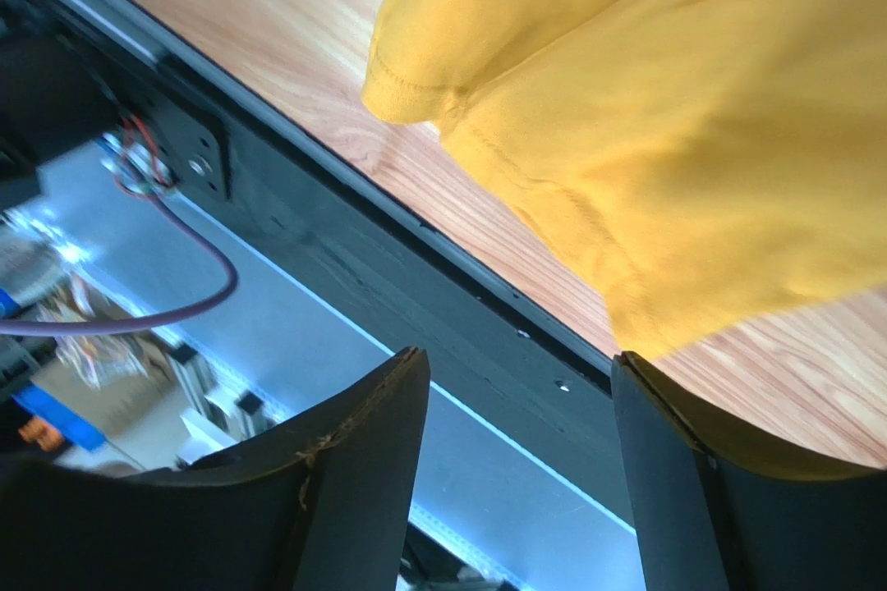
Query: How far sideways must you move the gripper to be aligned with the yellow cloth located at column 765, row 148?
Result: Right 7.4 centimetres
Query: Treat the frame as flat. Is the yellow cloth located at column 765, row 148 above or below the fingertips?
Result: Above
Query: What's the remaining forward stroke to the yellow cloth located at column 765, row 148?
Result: Around 5.1 centimetres
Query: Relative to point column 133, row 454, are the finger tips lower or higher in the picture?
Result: Higher
